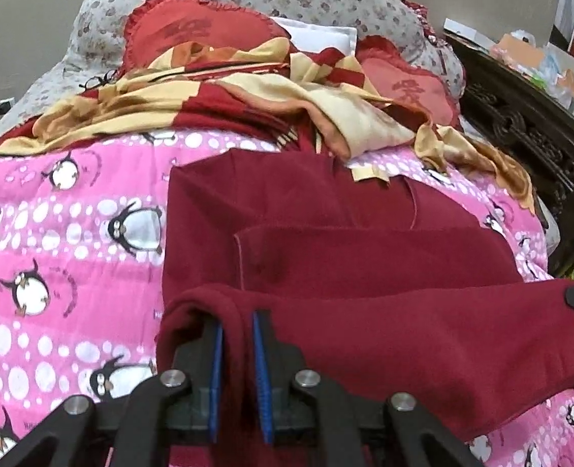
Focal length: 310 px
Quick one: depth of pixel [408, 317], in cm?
It's about 15.2 centimeters away.

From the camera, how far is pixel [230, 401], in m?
0.094 meters from the camera.

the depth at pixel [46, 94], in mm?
Maybe 527 millimeters.

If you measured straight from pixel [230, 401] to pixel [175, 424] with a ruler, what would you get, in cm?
My estimate is 3.4 centimeters.

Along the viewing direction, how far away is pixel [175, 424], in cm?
6.3 centimeters from the camera.

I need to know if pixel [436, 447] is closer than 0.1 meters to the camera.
yes

